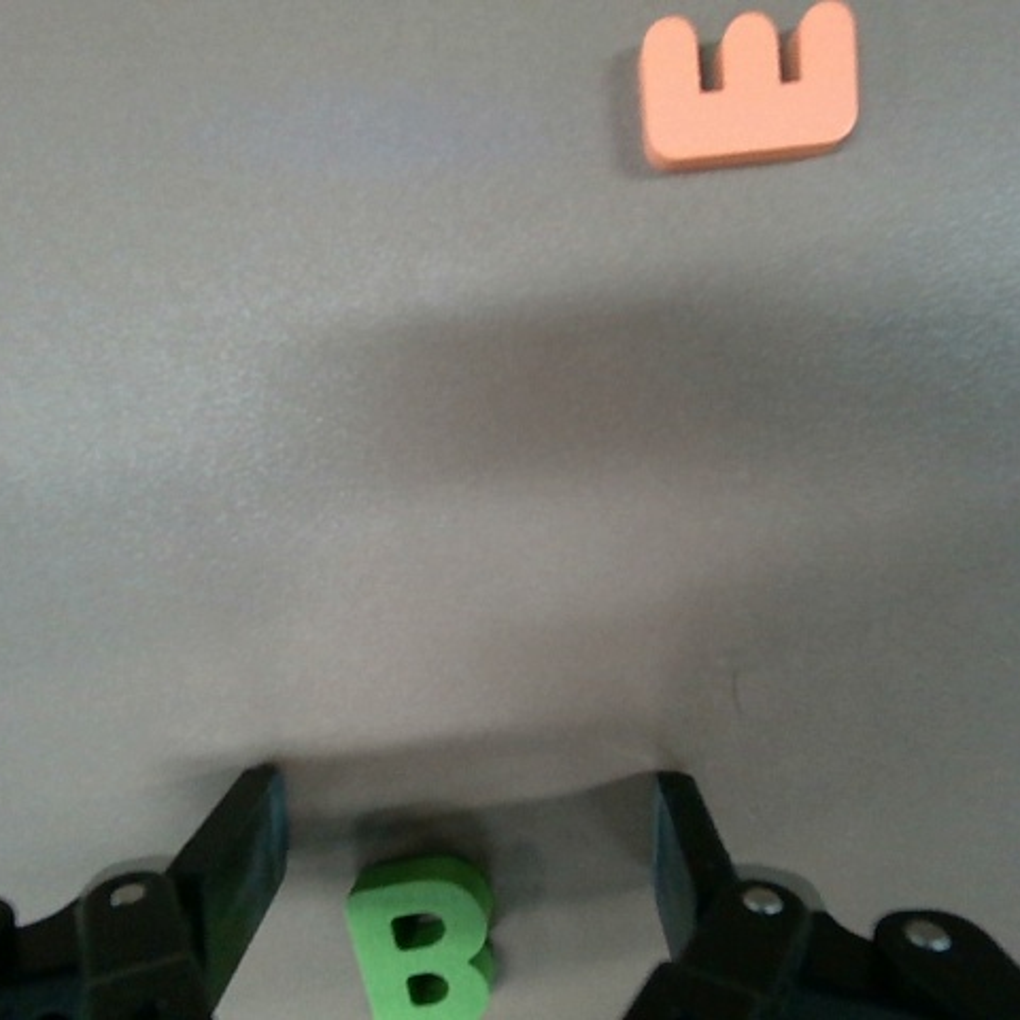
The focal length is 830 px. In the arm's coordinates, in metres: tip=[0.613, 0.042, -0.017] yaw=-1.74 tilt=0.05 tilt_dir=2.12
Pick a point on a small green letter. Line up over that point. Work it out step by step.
Small green letter: pixel (417, 914)
Going straight down, the gripper lands at: (464, 830)
Error right in the image ≈ -0.008 m
Error up in the image ≈ -0.009 m
Image right, in the arm's axes = (cos(yaw), sin(yaw)) = (cos(-1.74), sin(-1.74)) = (-0.168, -0.986)
Image up, in the arm's axes = (-sin(yaw), cos(yaw)) = (0.986, -0.168)
Move = error right × image right + error up × image up = -0.008 × (-0.168, -0.986) + (-0.009) × (0.986, -0.168) = (-0.008, 0.009) m
New position = tip + move = (0.613, 0.042) + (-0.008, 0.009) = (0.605, 0.051) m
Distance to move = √((-0.008)² + 0.009²) = 0.012 m
Lined up to begin with (within 0.02 m)? 0.012 < 0.02, so yes
